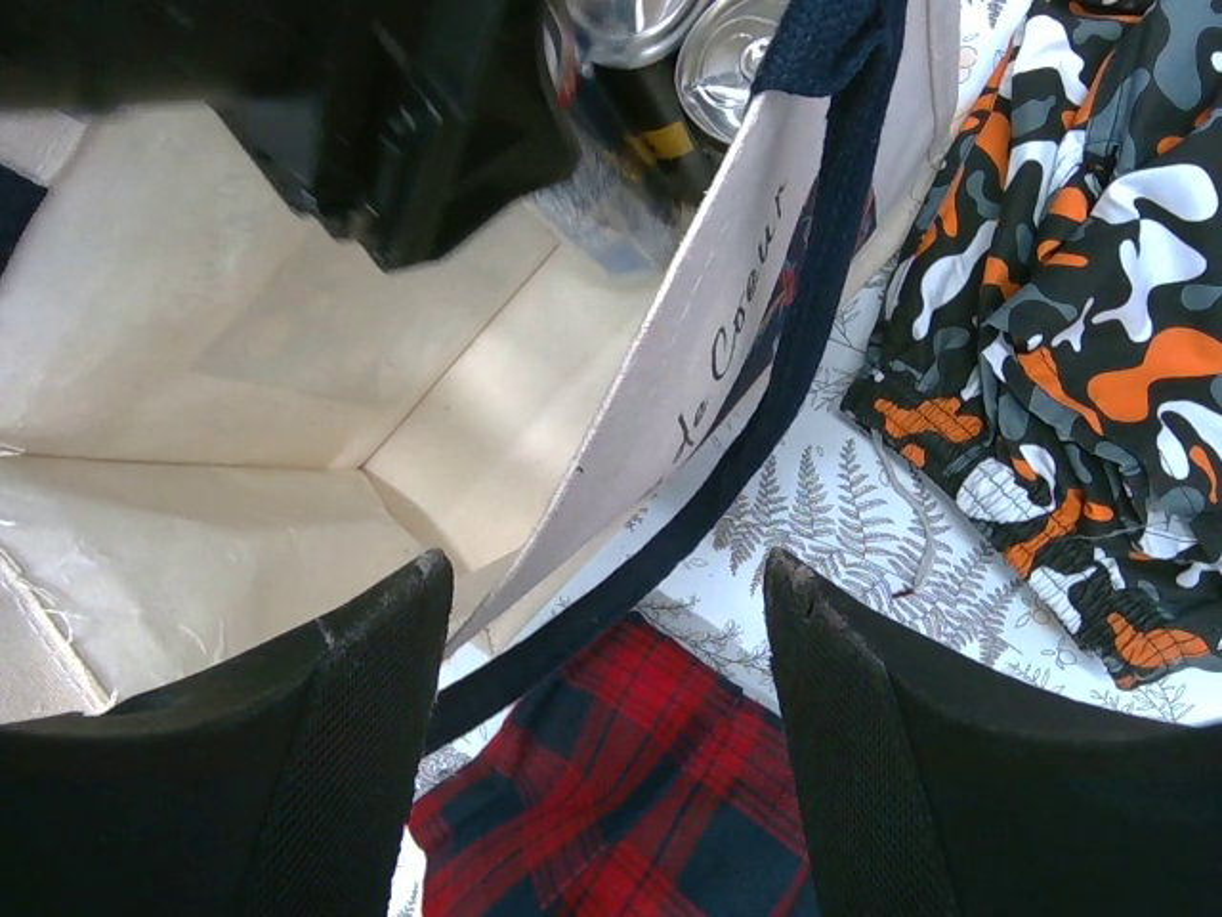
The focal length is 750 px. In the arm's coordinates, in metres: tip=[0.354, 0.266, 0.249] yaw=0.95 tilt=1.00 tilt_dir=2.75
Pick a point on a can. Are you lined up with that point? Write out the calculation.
Can: pixel (722, 48)
Going straight down, the gripper lands at: (767, 548)
Gap right in the picture: about 0.010 m (as if seen from straight overhead; perspective puts the point's pixel left of the landing spot)
Gap up in the picture: about 0.157 m
Picture right, in the arm's axes = (cos(yaw), sin(yaw)) = (cos(0.95), sin(0.95)) = (0.582, 0.813)
Picture up, in the arm's axes = (-sin(yaw), cos(yaw)) = (-0.813, 0.582)
Move = gap right * picture right + gap up * picture up = 0.010 * (0.582, 0.813) + 0.157 * (-0.813, 0.582) = (-0.122, 0.100) m
New position = tip + move = (0.354, 0.266) + (-0.122, 0.100) = (0.232, 0.366) m
Length of the move = sqrt((-0.122)^2 + 0.100^2) = 0.158 m
Lined up (within 0.02 m)? 0.158 >= 0.02, so no
